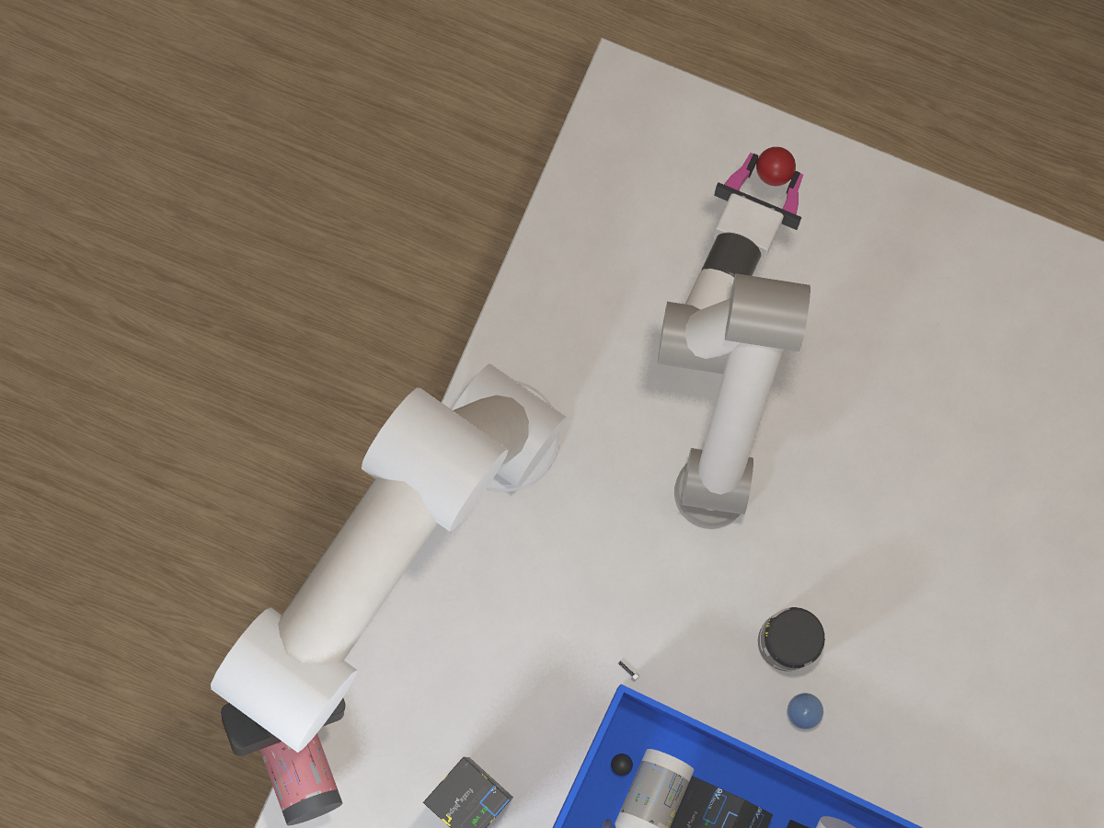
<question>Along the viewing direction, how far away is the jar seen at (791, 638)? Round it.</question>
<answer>8 feet</answer>
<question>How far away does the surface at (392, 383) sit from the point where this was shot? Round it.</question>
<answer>11 feet</answer>
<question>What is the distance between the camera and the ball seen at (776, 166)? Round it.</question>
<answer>7 feet</answer>
